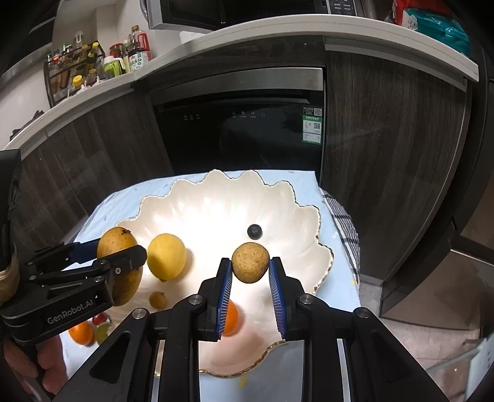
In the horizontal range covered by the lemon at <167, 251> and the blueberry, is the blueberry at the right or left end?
Right
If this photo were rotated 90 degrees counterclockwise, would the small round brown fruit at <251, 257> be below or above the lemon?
Above
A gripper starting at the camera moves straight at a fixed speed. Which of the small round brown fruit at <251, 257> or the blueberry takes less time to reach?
The small round brown fruit
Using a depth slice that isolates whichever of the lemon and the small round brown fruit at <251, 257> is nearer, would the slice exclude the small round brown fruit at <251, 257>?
No
